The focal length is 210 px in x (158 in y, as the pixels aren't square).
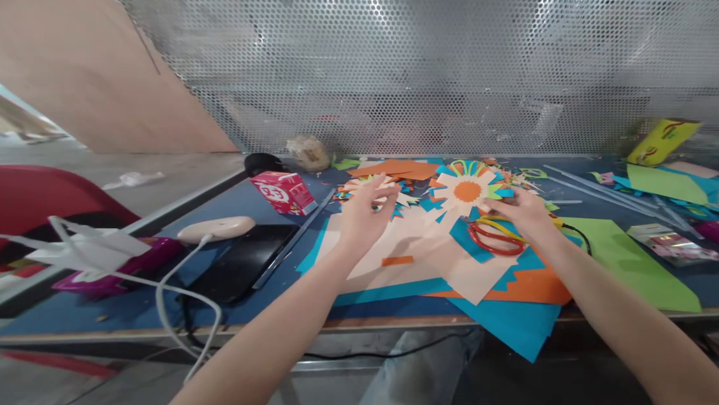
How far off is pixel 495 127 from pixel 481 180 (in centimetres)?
66.9

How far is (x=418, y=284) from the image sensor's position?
0.269 metres

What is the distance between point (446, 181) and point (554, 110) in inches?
34.61

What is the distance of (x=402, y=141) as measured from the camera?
2.400ft

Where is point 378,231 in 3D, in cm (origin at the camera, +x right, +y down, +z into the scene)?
(2.6, 5.0, 27.7)

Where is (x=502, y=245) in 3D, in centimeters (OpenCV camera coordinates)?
(22.4, 9.3, 28.0)

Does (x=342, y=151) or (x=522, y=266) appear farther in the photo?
(x=342, y=151)

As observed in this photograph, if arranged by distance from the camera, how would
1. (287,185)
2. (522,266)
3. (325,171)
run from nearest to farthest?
(522,266), (287,185), (325,171)

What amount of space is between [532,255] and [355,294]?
0.268m

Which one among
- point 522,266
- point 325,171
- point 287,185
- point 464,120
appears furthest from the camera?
point 464,120

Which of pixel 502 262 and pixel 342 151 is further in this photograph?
pixel 342 151

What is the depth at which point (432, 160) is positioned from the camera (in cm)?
62.3

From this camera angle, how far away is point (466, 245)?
11.88 inches

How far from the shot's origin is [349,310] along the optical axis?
27.4cm

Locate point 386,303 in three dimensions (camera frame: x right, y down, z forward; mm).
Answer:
(34, 169, 266)

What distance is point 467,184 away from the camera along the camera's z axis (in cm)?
27.0

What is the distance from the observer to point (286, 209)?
48.1 cm

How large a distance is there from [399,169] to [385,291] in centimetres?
42.7

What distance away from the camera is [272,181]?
43.0 cm

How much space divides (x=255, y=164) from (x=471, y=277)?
2.032 feet

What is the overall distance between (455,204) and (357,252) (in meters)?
0.158

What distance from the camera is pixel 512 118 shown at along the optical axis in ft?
2.243

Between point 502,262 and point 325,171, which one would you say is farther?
point 325,171
